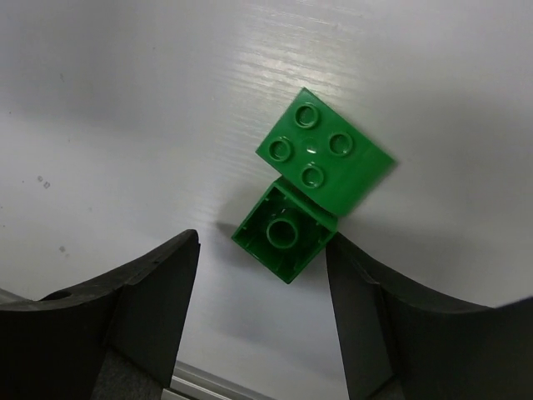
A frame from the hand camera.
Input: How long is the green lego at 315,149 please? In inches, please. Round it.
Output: Estimated 2 inches.
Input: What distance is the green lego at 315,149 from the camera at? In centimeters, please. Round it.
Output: It's roughly 12 centimeters from the lens.
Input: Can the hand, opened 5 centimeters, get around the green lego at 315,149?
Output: yes
